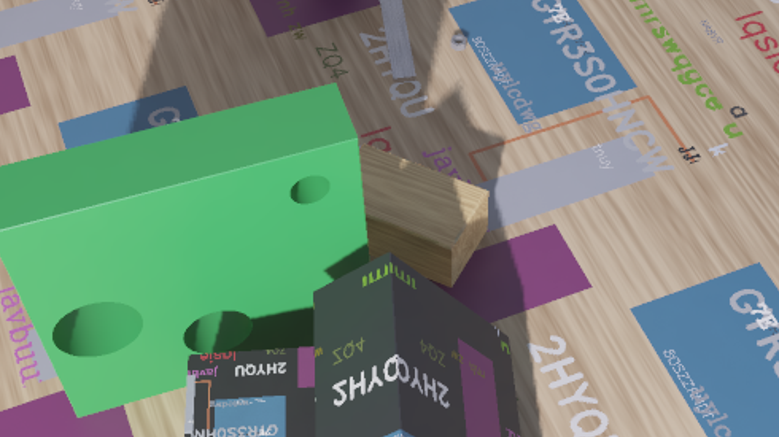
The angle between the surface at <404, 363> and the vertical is 38 degrees.
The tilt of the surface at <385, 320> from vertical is 55 degrees.
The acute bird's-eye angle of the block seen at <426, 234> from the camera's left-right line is 28 degrees.
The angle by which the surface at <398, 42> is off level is 0 degrees.
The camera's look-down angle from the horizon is 51 degrees.
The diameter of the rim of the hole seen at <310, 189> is 1.9 centimetres.
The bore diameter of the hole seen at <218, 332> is 3.6 centimetres.
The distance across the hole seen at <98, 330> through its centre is 4.3 centimetres.
